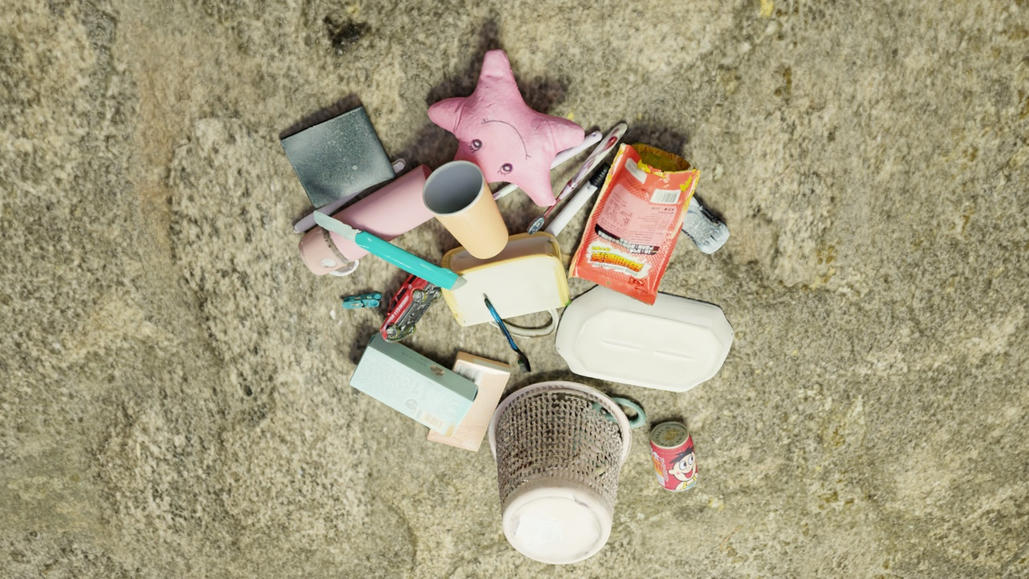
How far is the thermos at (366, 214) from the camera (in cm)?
96.2
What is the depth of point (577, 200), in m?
0.973
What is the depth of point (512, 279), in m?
0.993
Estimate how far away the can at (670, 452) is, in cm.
117.0
